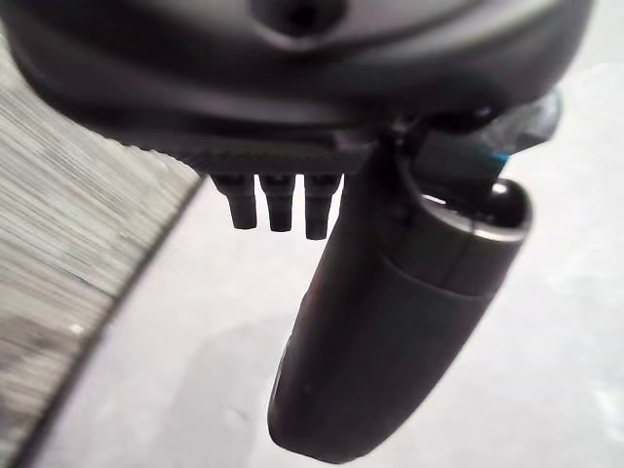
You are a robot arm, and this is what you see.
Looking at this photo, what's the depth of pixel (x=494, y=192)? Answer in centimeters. 4.8 cm.
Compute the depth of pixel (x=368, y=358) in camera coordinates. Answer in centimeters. 6.5 cm.
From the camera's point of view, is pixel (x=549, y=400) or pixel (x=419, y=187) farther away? Pixel (x=549, y=400).
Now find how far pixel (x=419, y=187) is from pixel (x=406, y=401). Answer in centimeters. 5.0 cm.
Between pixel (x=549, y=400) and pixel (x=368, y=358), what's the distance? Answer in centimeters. 19.1 cm.
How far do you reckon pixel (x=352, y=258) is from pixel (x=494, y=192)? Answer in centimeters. 2.8 cm.
